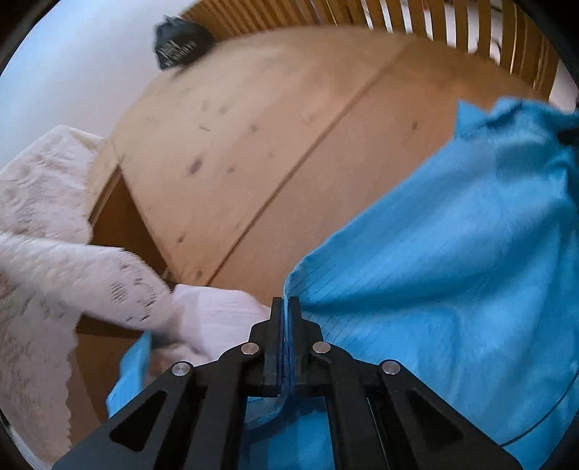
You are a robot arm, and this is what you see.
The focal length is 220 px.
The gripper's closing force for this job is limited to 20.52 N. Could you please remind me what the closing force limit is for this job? The closing force limit is 20.52 N.
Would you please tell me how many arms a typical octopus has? A typical octopus has eight arms.
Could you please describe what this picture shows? A black gripper is at a crumpled blue cloth, with white fabric bearing shiny round spots to the left and a brown wood-coloured surface behind.
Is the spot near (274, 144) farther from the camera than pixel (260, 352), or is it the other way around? The spot near (274, 144), it's more distant.
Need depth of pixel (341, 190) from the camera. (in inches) The camera is 9.3 inches from pixel (341, 190).
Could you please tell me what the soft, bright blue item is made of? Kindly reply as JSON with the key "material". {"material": "fabric"}
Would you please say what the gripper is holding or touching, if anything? Blue fabric
